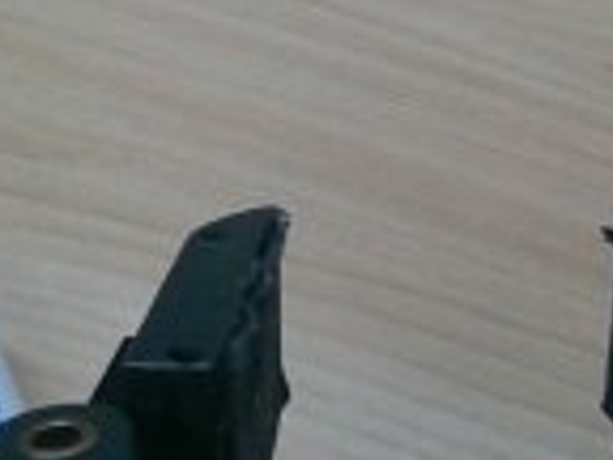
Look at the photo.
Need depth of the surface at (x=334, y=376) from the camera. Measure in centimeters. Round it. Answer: 20 cm.
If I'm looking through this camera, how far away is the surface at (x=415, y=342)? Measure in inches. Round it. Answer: 8 in.
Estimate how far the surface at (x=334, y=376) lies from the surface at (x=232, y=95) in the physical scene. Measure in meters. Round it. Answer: 0.09 m.
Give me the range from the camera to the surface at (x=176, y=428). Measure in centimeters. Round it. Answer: 7 cm.
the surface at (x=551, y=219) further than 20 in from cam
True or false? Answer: False.
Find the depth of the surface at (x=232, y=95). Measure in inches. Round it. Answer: 10 in.
